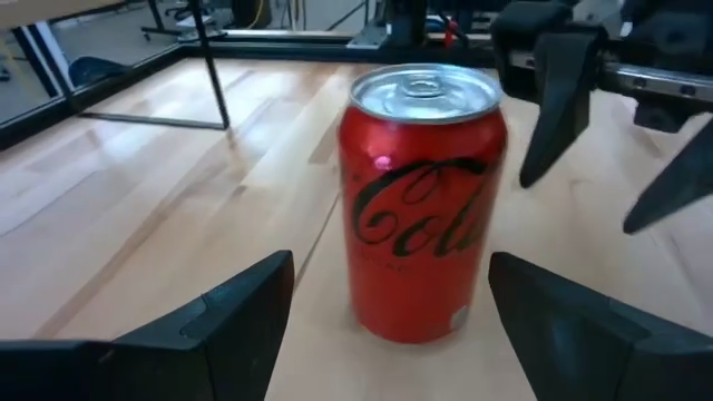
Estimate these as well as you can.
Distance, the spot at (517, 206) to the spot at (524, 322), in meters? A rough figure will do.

0.20 meters

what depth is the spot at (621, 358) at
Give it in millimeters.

60 millimeters

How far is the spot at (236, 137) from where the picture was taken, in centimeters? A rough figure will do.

37 centimeters

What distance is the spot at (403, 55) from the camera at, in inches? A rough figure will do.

21 inches

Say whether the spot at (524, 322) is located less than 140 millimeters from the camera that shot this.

yes

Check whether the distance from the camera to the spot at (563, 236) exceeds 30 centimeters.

no

